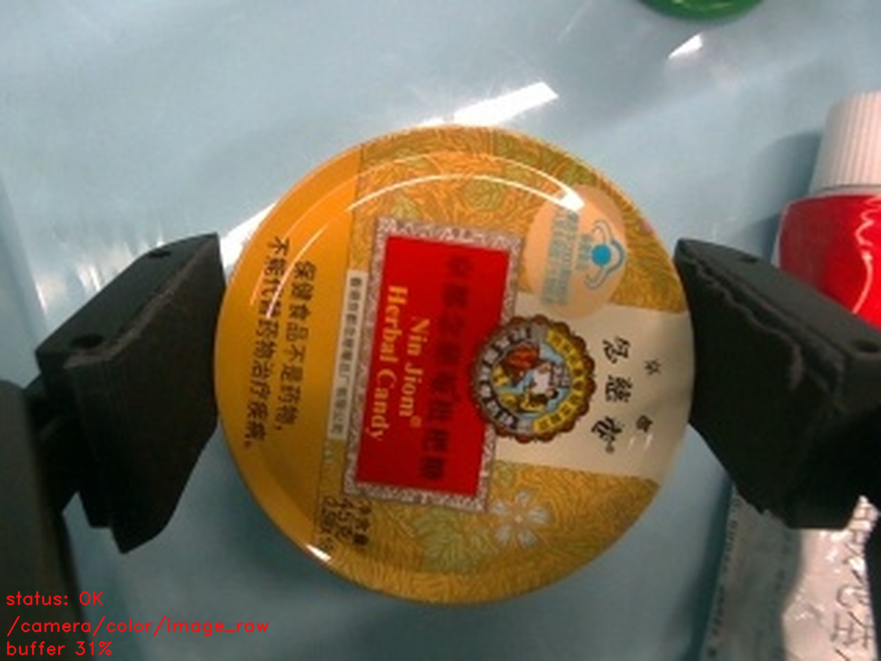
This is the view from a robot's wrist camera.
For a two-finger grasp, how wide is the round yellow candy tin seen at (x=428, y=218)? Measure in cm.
Around 6.3 centimetres, I'd say.
